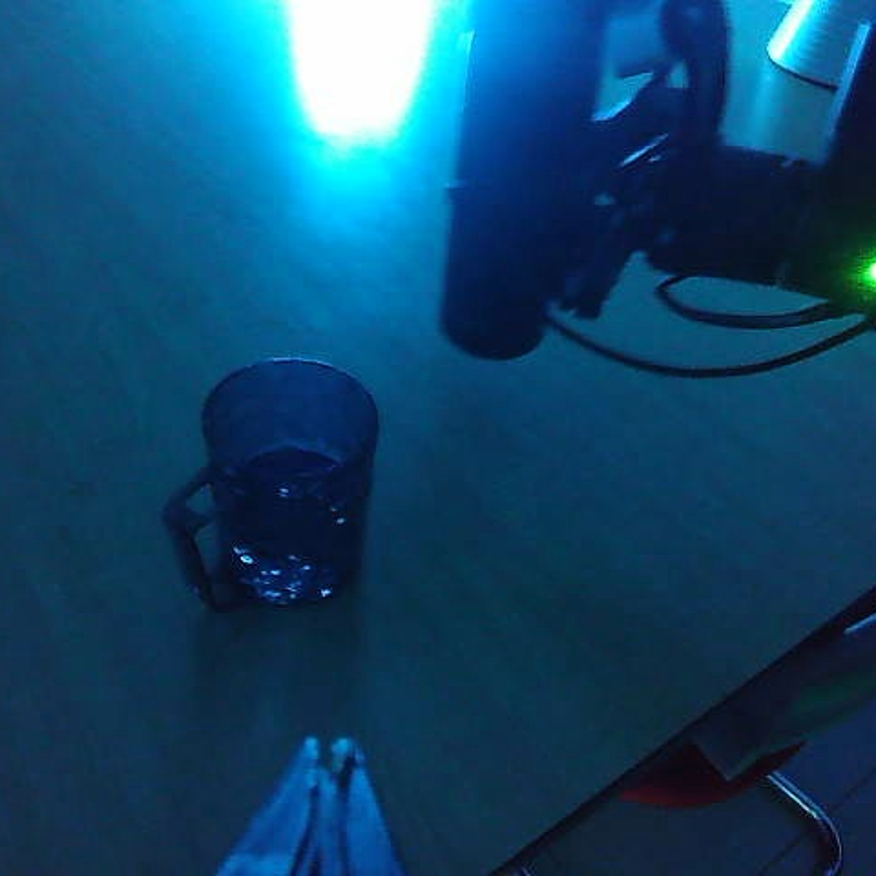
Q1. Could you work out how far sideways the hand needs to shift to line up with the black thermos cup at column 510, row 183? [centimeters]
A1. Approximately 5.2 cm to the right.

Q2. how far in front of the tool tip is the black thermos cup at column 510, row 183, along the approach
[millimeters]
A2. I'd say 310 mm.

